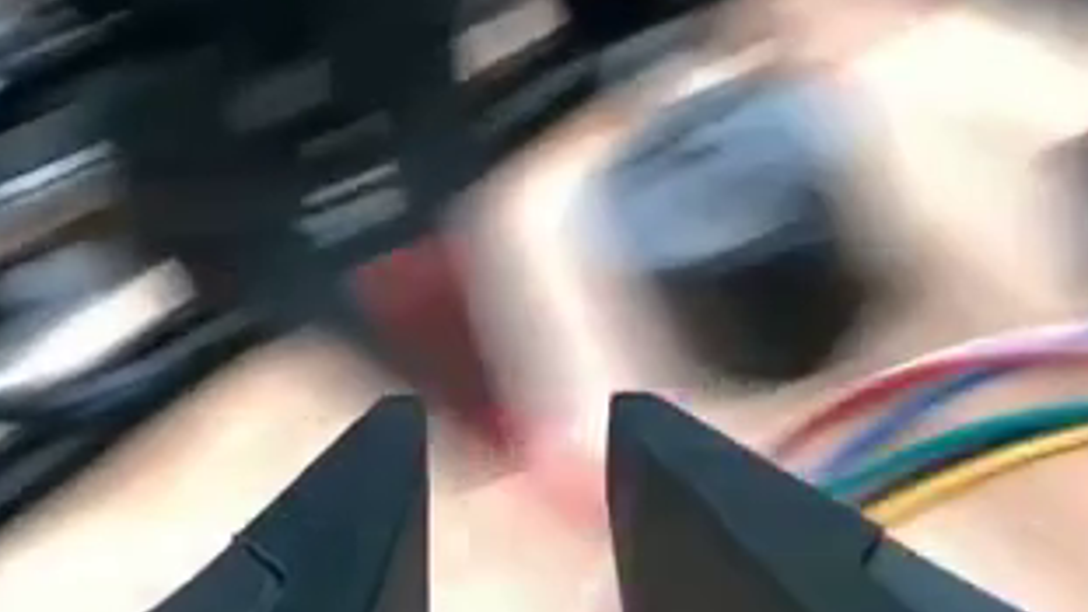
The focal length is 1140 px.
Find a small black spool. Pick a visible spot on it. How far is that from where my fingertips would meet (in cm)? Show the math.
Where the fingertips would meet: pixel (518, 446), depth ≈ 10.9 cm
Small black spool: pixel (718, 187), depth ≈ 41.0 cm
Ahead = object depth − fingertip depth = 41.0 − 10.9 = 30.1 cm
Right of the fingertips ≈ 10.2 cm
Down from the fingertips ≈ -4.3 cm
Total distance = √(ahead² + right² + down²) = √(30.1² + 10.2² + (-4.3)²) = 32.1 cm
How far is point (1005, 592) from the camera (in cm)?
33.3
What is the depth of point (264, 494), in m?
0.557
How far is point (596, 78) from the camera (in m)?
0.661
